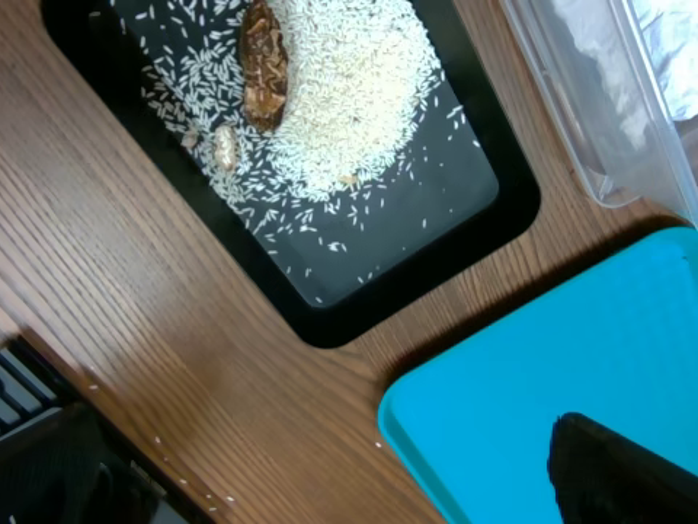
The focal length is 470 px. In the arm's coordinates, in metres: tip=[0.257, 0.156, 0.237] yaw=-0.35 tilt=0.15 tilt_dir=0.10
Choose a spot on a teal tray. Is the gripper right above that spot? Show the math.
Teal tray: pixel (618, 351)
Where the gripper would land: (279, 176)
Error right in the picture ≈ 0.290 m
Error up in the picture ≈ -0.159 m
Picture right, in the arm's axes = (cos(yaw), sin(yaw)) = (cos(-0.35), sin(-0.35)) = (0.939, -0.343)
Picture up, in the arm's axes = (-sin(yaw), cos(yaw)) = (0.343, 0.939)
Move = error right × picture right + error up × picture up = 0.290 × (0.939, -0.343) + (-0.159) × (0.343, 0.939) = (0.218, -0.249) m
Goal = tip + move = (0.257, 0.156) + (0.218, -0.249) = (0.475, -0.093) m
Length of the move = √(0.218² + (-0.249)²) = 0.331 m
Lined up (within 0.02 m)? 0.331 ≥ 0.02, so no
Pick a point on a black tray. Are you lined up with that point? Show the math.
Black tray: pixel (476, 201)
Where the gripper would land: (279, 176)
Error right in the picture ≈ 0.139 m
Error up in the picture ≈ -0.020 m
Picture right, in the arm's axes = (cos(yaw), sin(yaw)) = (cos(-0.35), sin(-0.35)) = (0.939, -0.343)
Picture up, in the arm's axes = (-sin(yaw), cos(yaw)) = (0.343, 0.939)
Move = error right × picture right + error up × picture up = 0.139 × (0.939, -0.343) + (-0.020) × (0.343, 0.939) = (0.124, -0.066) m
Goal = tip + move = (0.257, 0.156) + (0.124, -0.066) = (0.381, 0.090) m
Length of the move = √(0.124² + (-0.066)²) = 0.140 m
Lined up (within 0.02 m)? 0.140 ≥ 0.02, so no
